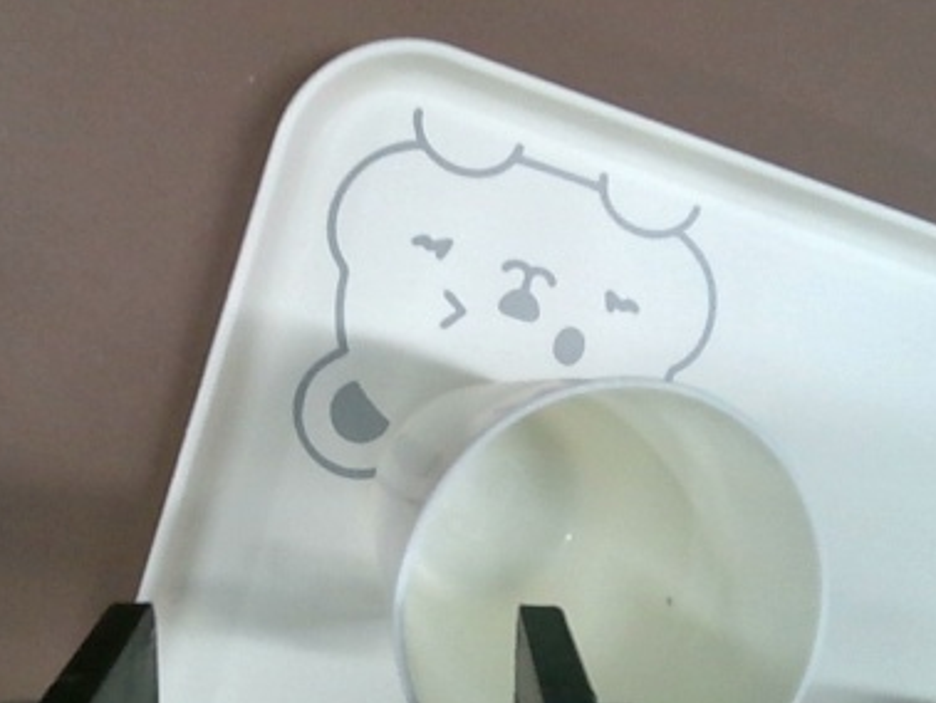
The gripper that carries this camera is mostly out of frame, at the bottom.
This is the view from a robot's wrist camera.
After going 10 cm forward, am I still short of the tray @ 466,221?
No.
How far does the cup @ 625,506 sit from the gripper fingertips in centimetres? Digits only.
8.8
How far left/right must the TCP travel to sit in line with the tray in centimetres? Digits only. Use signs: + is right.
2.8
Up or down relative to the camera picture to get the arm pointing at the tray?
up
